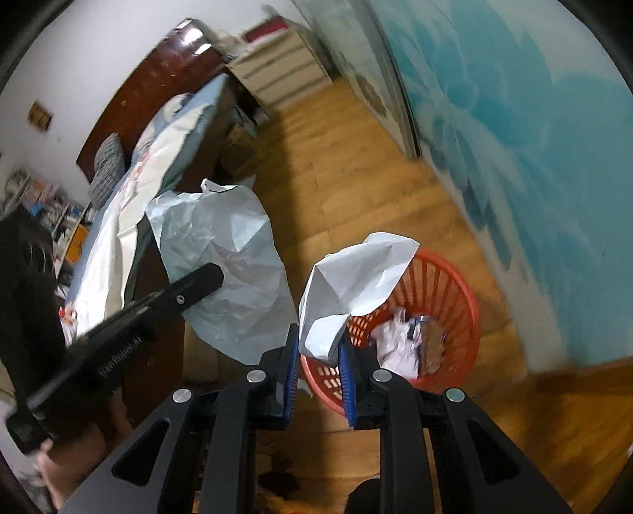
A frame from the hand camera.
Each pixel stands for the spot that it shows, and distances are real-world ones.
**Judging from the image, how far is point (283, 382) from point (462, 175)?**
Roughly 58.1 cm.

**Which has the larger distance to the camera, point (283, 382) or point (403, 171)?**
Point (403, 171).

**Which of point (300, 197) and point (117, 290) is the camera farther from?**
Point (300, 197).

